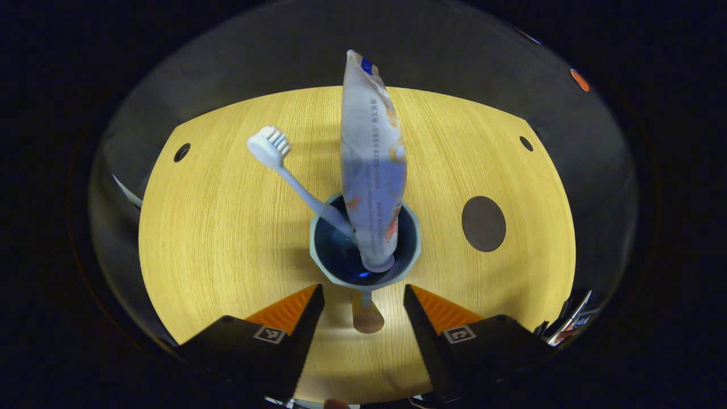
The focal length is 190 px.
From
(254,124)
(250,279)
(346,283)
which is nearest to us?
(346,283)

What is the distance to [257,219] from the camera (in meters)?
0.214

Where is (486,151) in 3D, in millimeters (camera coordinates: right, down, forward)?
(252, -129, 292)

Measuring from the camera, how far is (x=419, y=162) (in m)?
0.264

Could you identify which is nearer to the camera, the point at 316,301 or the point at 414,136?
the point at 316,301

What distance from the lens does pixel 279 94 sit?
0.966ft

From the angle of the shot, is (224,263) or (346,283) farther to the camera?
(224,263)

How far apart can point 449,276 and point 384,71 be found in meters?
0.428

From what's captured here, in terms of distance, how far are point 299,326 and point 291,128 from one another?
31.2cm

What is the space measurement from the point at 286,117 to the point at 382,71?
0.218 meters

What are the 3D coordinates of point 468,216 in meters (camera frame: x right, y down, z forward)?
(0.159, 0.015, 0.240)

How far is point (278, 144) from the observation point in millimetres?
80

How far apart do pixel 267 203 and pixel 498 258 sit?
364 mm

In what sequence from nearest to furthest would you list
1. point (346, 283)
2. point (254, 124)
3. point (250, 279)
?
1. point (346, 283)
2. point (250, 279)
3. point (254, 124)

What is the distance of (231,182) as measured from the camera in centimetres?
22.6

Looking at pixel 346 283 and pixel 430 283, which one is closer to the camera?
pixel 346 283

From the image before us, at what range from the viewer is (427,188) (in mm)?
250

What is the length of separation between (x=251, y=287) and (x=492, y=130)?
59.1cm

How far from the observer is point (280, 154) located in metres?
0.081

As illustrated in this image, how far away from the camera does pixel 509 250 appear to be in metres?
0.227

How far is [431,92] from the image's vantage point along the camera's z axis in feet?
1.098

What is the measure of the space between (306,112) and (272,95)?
0.128 m

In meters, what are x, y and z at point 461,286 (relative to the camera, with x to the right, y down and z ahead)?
(0.139, 0.126, 0.206)
